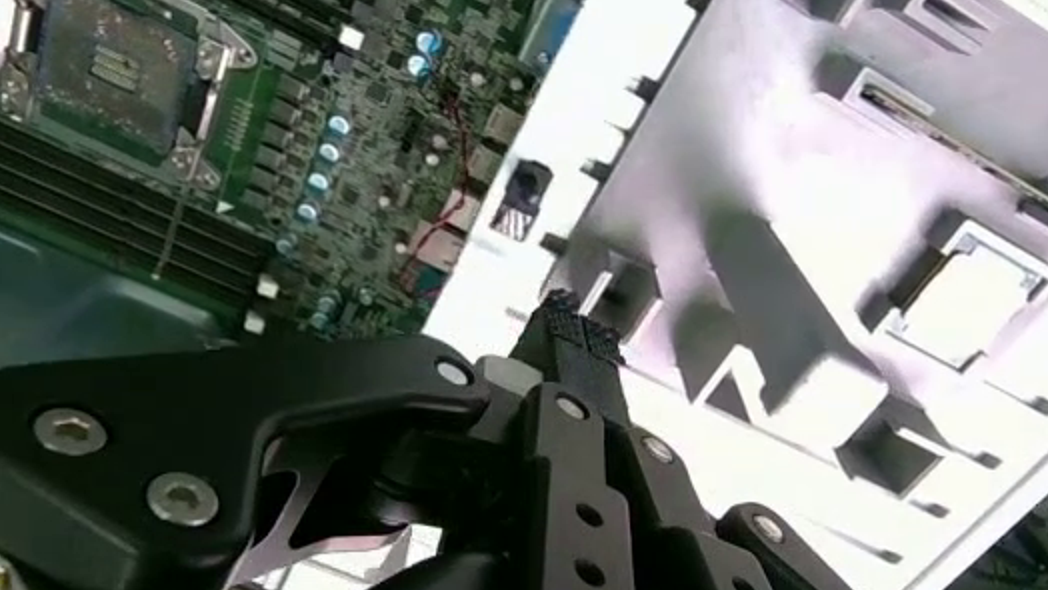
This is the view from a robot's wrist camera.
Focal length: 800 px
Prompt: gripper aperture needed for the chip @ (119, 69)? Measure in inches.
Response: 2.3

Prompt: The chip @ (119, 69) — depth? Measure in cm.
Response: 32.1

